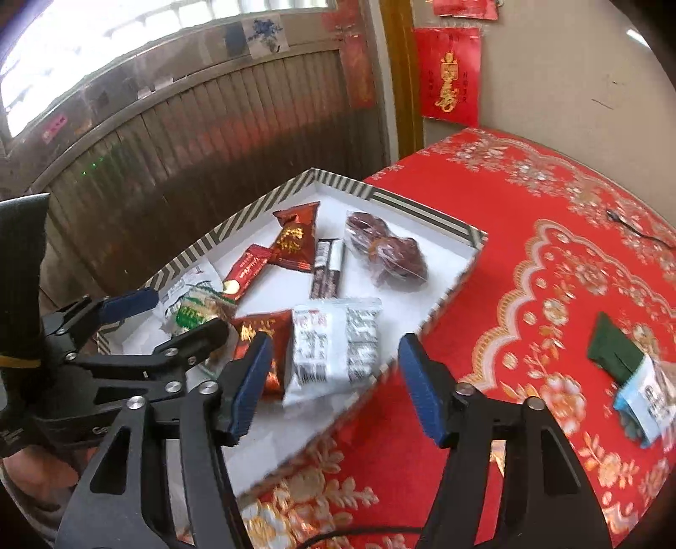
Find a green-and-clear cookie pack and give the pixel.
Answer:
[192,313]

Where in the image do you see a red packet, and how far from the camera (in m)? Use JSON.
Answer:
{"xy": [280, 347], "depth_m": 0.170}

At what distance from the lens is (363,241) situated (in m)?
0.206

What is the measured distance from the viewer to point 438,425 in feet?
0.211

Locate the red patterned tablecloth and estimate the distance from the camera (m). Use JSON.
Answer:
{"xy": [528, 262], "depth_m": 0.202}

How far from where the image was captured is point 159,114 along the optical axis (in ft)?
0.862

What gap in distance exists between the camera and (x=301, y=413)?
0.155m

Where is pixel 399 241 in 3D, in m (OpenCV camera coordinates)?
(0.046, -0.025, 0.182)

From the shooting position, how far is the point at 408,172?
0.341 meters

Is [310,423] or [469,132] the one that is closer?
[310,423]

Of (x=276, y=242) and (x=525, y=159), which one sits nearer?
(x=276, y=242)

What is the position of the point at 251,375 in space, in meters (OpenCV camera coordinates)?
(-0.031, 0.036, 0.087)

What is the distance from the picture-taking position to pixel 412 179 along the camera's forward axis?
0.325 metres

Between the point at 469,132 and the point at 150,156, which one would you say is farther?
the point at 469,132

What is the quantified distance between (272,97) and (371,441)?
1.644 feet

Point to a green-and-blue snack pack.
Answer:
(630, 372)

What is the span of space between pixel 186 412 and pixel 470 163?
0.440m

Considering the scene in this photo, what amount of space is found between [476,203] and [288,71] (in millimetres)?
393

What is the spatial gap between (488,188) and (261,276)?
305 mm

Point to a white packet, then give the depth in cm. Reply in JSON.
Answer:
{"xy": [332, 342], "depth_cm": 15.9}

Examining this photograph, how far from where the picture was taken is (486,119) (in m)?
0.462

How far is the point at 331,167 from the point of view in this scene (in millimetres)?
554
